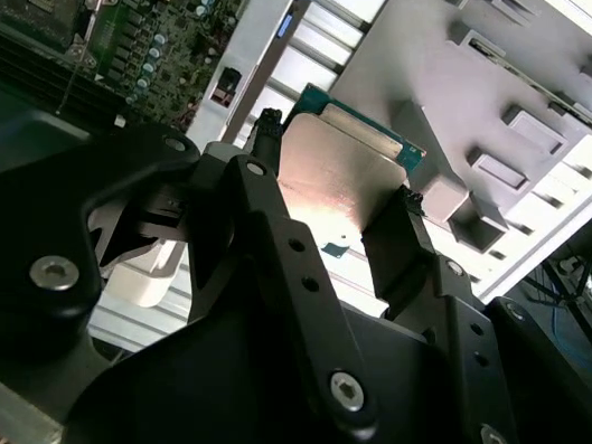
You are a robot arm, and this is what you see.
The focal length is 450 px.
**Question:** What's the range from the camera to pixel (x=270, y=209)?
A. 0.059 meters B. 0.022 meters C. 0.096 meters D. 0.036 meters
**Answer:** C.

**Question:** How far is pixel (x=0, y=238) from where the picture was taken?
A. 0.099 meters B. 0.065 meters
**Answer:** B.

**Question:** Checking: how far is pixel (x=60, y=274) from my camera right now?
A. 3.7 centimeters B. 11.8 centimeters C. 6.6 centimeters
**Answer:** C.

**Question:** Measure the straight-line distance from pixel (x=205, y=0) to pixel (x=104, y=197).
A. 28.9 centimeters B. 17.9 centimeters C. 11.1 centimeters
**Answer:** A.

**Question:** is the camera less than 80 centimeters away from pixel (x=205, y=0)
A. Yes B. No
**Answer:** A.

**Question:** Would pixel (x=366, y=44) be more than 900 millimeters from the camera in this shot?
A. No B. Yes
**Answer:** A.

